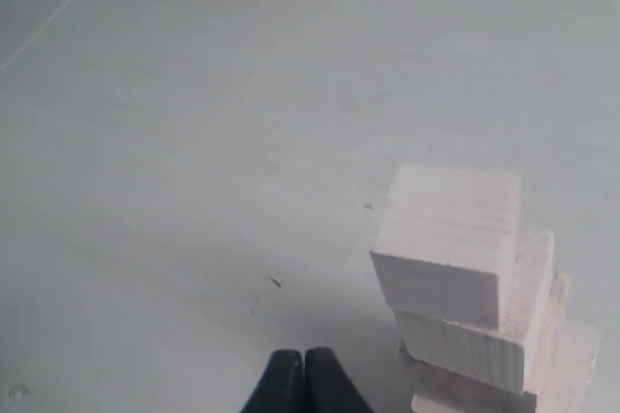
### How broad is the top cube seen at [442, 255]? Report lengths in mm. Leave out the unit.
42

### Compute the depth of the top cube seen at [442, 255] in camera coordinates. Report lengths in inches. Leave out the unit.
6.6

